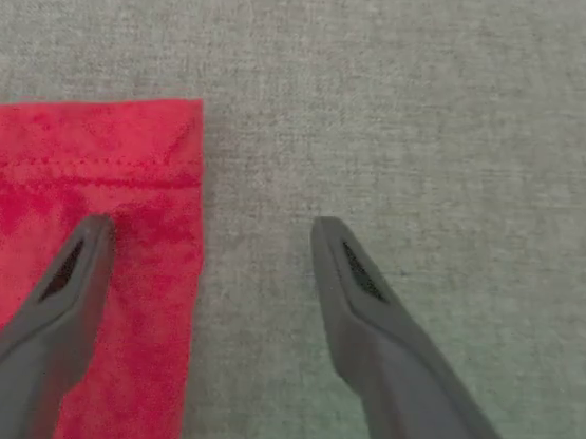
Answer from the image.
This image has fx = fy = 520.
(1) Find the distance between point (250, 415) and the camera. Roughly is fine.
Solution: 110 millimetres.
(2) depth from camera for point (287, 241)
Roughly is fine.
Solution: 120 millimetres.
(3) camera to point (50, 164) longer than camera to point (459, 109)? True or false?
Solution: False.
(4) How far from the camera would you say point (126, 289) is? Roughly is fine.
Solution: 108 millimetres.
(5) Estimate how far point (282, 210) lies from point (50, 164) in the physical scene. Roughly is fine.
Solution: 53 millimetres.
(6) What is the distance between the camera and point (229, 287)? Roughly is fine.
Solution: 115 millimetres.
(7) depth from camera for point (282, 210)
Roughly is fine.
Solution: 121 millimetres.
